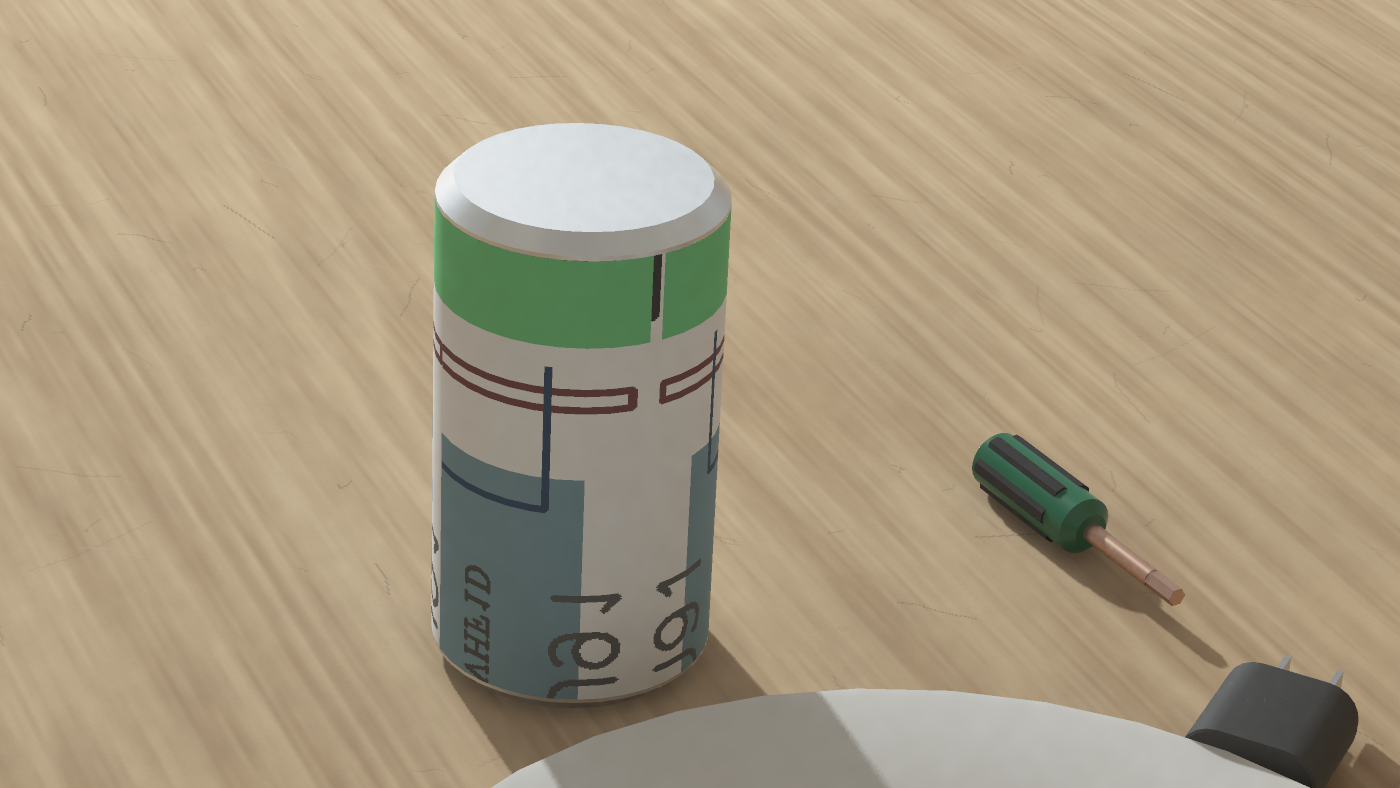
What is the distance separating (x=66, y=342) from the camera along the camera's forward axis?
3.028ft

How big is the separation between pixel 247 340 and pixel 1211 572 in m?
0.275

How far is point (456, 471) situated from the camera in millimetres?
755

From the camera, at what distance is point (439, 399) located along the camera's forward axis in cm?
75.6

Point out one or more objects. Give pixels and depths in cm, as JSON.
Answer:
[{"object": "screwdriver", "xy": [1058, 506], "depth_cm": 84.0}, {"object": "plug", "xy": [1281, 721], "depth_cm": 74.8}]

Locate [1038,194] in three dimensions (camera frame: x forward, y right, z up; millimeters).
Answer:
(1038, 105, 62)

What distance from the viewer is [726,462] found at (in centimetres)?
88.0

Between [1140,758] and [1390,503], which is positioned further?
[1390,503]

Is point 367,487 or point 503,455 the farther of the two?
point 367,487

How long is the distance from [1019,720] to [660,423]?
0.105 meters

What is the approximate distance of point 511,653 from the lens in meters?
0.766

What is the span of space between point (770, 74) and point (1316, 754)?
43.1cm

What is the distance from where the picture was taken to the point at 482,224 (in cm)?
72.3

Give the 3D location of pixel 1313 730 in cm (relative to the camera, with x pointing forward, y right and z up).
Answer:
(74.7, 13.7, -7.5)

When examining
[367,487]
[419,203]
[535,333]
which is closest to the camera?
[535,333]

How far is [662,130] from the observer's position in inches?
42.07

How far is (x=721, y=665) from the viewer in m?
0.793

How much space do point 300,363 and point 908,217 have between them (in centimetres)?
20.6
